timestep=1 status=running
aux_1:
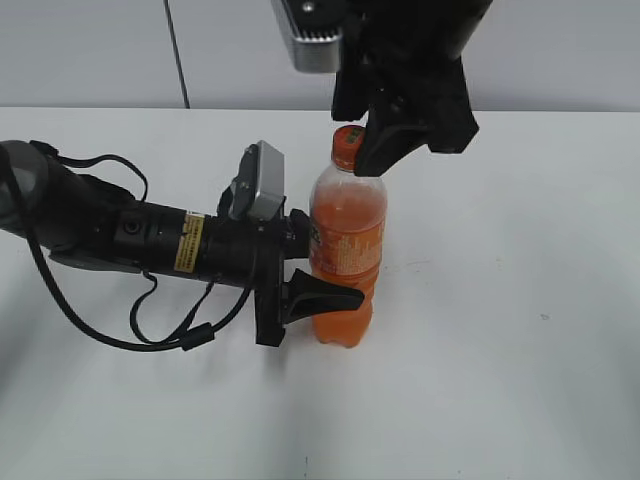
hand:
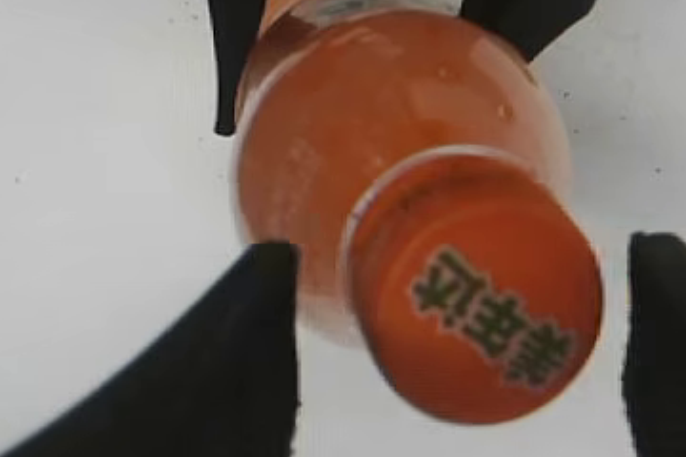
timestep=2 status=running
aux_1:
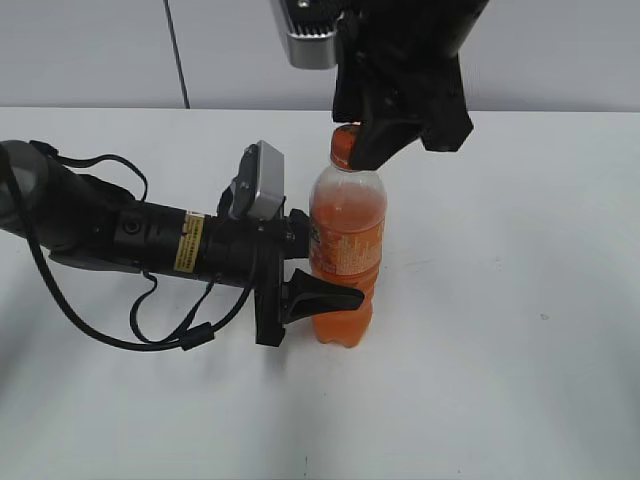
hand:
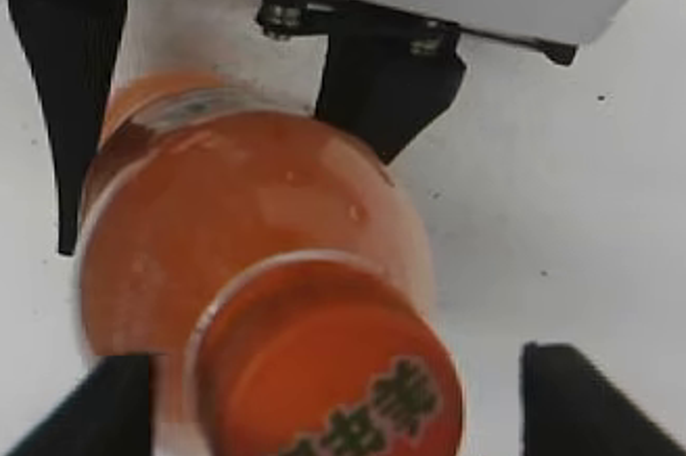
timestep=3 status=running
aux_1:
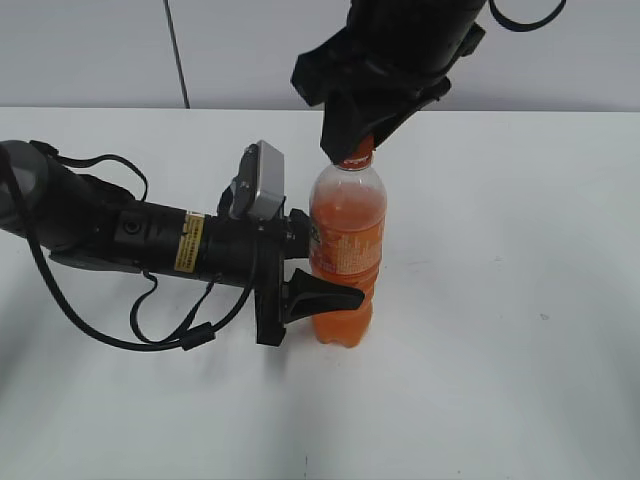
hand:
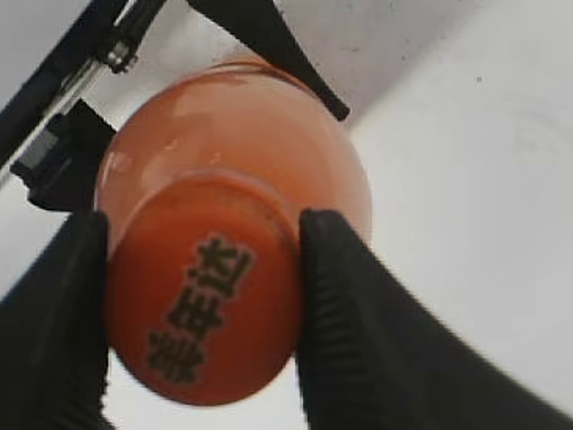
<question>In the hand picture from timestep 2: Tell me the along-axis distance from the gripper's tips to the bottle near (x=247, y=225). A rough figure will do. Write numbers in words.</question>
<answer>three centimetres</answer>
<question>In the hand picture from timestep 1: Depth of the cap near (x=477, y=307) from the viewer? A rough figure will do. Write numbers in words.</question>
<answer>eleven centimetres</answer>
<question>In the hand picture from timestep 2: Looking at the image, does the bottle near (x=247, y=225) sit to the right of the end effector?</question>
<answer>no</answer>
